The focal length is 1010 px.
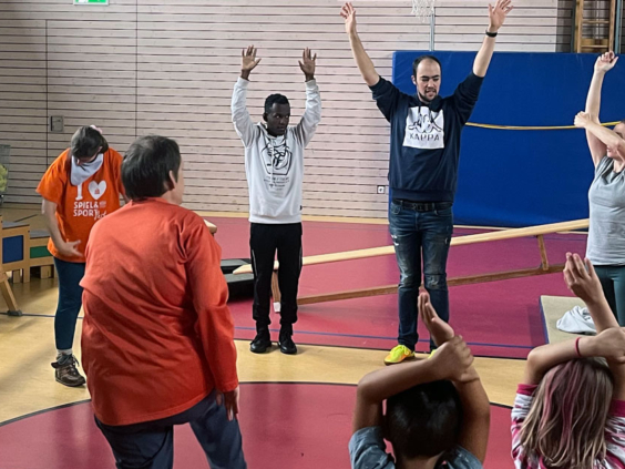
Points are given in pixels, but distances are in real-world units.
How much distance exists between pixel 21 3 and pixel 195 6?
226 cm

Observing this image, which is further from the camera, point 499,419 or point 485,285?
point 485,285

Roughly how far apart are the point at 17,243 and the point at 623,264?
15.8 feet

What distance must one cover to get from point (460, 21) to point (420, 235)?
6.81 meters

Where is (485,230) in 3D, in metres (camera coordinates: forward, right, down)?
(11.53, 2.00, -0.05)

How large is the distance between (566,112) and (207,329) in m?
8.70

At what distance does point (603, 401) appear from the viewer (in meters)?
2.33

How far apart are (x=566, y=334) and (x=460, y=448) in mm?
4234

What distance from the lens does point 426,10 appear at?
12.0 m

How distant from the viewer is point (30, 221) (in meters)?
11.5

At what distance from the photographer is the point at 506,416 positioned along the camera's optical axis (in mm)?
5032

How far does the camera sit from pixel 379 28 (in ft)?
40.1

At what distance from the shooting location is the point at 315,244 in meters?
10.5

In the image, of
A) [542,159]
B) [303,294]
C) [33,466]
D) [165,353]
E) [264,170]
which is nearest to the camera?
[165,353]

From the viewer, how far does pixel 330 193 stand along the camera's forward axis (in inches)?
499

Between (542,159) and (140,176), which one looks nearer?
(140,176)

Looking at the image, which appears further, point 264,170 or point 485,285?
point 485,285

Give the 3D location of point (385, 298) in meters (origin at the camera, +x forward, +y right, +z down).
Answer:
(7.92, 0.57, 0.51)

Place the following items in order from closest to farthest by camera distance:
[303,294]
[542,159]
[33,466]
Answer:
[33,466]
[303,294]
[542,159]

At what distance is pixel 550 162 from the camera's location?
11.3 meters

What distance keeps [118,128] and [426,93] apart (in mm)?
7971

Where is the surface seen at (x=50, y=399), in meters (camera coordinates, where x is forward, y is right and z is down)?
(5.40, -1.39, 0.88)

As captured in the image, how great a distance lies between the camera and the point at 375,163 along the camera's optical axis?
1248cm
